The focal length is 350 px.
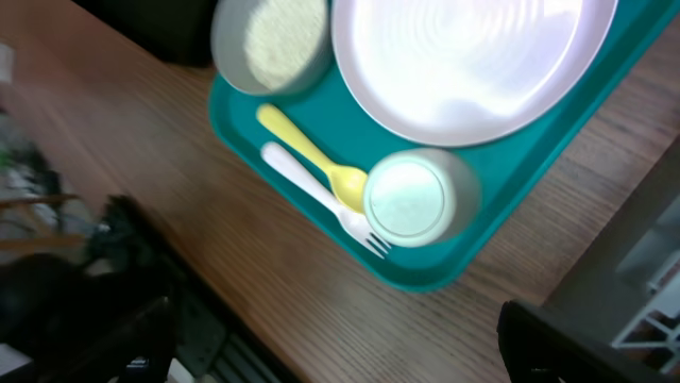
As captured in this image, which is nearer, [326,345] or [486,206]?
[486,206]

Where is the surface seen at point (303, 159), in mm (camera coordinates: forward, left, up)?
(331, 32, 30)

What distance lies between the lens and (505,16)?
9.75 inches

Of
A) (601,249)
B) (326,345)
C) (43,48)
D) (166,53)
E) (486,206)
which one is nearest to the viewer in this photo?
(601,249)

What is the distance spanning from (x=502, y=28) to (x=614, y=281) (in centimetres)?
18.2

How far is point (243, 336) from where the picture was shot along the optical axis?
356 mm

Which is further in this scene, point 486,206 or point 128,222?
point 128,222

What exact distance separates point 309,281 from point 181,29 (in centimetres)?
32.9

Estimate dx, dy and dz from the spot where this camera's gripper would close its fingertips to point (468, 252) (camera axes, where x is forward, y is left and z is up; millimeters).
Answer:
(160, -98, -12)

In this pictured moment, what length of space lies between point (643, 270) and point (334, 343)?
0.24 metres

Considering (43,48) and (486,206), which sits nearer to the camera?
(486,206)

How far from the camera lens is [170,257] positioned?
0.39m

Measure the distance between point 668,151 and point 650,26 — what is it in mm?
79

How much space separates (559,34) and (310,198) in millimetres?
227

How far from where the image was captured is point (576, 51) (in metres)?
0.22

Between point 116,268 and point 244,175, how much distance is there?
0.672 feet

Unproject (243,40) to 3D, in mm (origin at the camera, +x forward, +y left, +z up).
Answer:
(338, 91, 147)

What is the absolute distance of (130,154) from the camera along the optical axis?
17.72 inches

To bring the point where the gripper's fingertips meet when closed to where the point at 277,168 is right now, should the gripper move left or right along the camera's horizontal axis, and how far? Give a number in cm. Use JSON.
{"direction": "left", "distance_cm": 5.7}

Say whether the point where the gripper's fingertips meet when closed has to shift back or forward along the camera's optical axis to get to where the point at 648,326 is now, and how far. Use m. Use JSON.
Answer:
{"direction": "forward", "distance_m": 0.050}

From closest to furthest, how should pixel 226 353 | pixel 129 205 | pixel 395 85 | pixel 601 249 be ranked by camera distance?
pixel 601 249
pixel 395 85
pixel 226 353
pixel 129 205

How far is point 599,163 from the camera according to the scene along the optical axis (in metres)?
0.23

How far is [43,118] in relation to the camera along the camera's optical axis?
544mm

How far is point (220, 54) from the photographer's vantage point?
32.2 centimetres

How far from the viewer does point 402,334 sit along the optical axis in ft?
0.96

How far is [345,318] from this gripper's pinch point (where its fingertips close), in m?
0.24

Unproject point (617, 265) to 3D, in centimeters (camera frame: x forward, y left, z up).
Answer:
(19.0, -15.7, -4.2)
